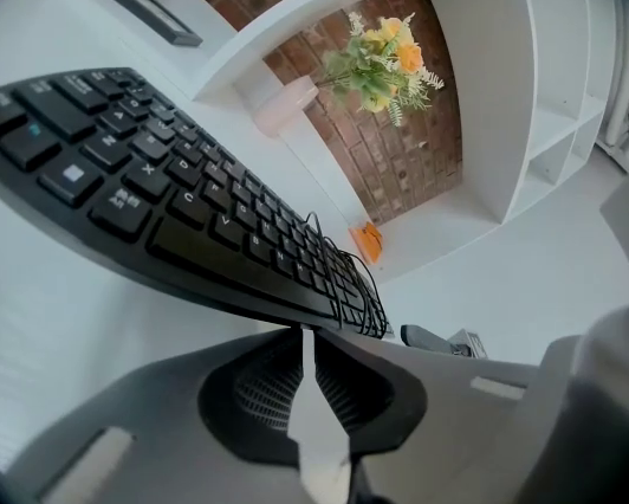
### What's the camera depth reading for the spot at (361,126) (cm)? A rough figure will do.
47 cm.

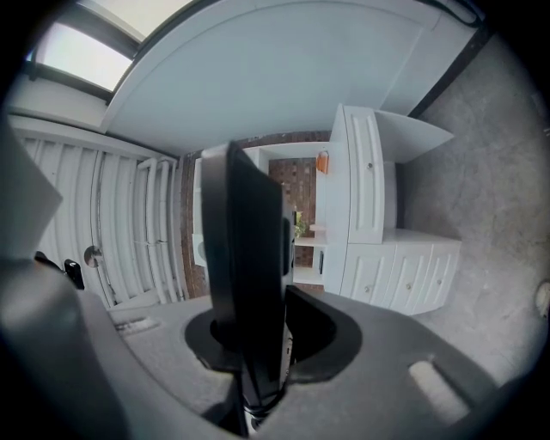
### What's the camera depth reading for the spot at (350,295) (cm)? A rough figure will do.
48 cm.

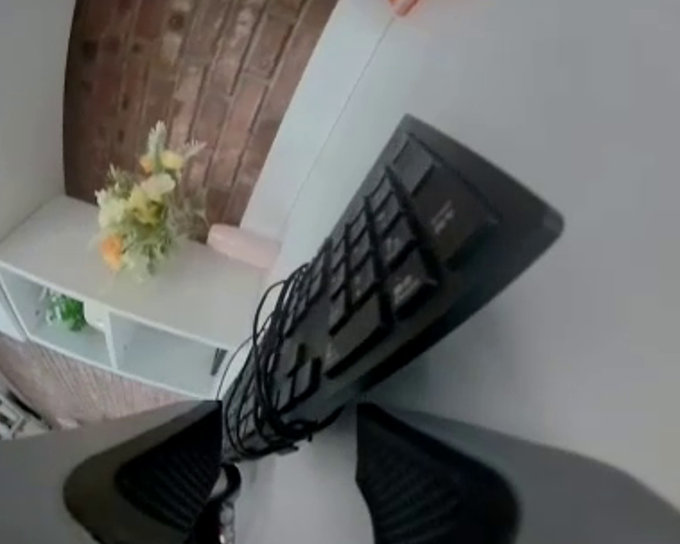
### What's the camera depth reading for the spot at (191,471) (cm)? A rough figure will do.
7 cm.

